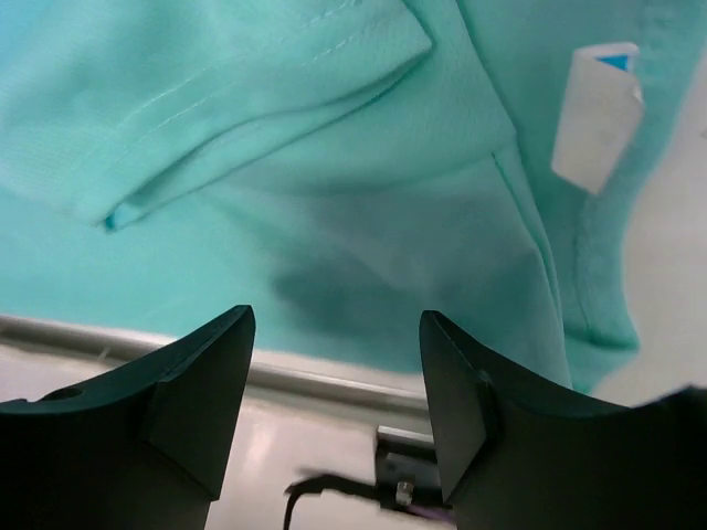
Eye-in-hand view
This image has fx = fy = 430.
How far would I have to move to get from the white label at (598, 116) to the teal t-shirt at (330, 253) in a straight line (inches)? Roughly is fine. Spell it out.

four inches

Across, is the white label bigger than 1.6 inches?

no

